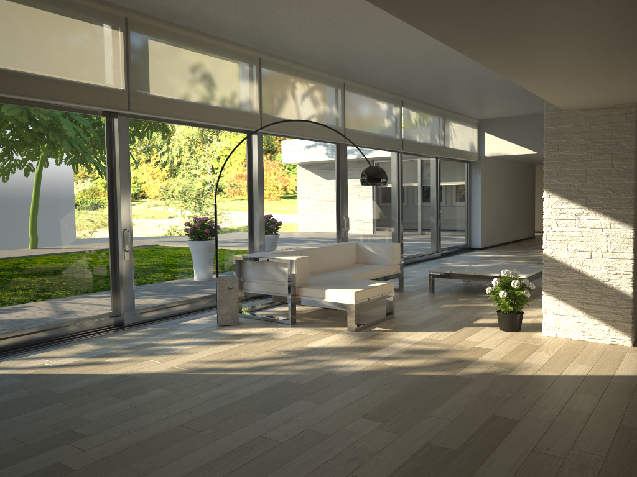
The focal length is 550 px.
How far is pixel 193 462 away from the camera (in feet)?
8.47

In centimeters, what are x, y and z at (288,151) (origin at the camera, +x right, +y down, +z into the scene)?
(-40, -106, 731)

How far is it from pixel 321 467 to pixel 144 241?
370cm

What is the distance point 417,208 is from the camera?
10703 mm

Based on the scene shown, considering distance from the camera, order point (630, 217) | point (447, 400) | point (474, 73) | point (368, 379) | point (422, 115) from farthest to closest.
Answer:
point (422, 115), point (474, 73), point (630, 217), point (368, 379), point (447, 400)

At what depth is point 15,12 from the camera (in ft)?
14.4

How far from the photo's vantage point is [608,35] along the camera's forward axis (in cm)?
253

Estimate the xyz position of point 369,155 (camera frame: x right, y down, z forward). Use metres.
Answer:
(0.83, -1.24, 9.00)

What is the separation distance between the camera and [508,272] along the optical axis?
5.03 m

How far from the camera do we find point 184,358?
432 centimetres

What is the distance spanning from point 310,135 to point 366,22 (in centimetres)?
217

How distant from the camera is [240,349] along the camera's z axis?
455cm

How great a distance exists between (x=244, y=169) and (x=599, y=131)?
393 centimetres

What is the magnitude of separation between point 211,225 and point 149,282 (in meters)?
1.03

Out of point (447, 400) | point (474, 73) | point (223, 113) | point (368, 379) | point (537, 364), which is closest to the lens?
point (447, 400)

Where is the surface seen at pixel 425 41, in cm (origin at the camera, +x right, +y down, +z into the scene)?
(125, -221, 642)

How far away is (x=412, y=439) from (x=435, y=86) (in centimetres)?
721

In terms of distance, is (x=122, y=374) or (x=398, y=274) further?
(x=398, y=274)

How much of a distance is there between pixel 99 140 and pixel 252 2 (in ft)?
6.37

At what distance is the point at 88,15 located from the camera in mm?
4890

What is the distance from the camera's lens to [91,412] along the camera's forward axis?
3225 millimetres

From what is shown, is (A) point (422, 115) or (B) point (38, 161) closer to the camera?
(B) point (38, 161)
